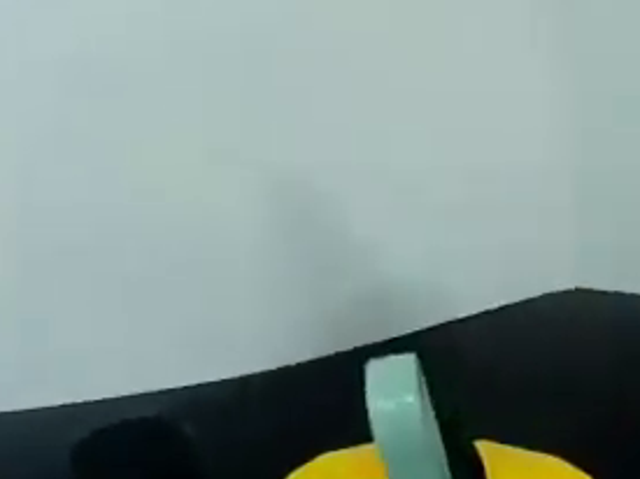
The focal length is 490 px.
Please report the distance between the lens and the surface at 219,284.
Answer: ~68.0 cm.
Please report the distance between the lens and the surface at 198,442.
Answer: ~47.1 cm.
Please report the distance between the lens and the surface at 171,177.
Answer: ~65.3 cm.
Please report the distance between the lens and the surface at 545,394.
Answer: ~44.3 cm.
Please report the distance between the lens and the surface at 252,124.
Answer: ~67.9 cm.
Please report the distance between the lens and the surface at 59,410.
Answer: ~58.5 cm.
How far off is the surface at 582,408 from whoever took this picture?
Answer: ~39.4 cm.
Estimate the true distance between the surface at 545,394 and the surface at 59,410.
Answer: ~61.4 cm.
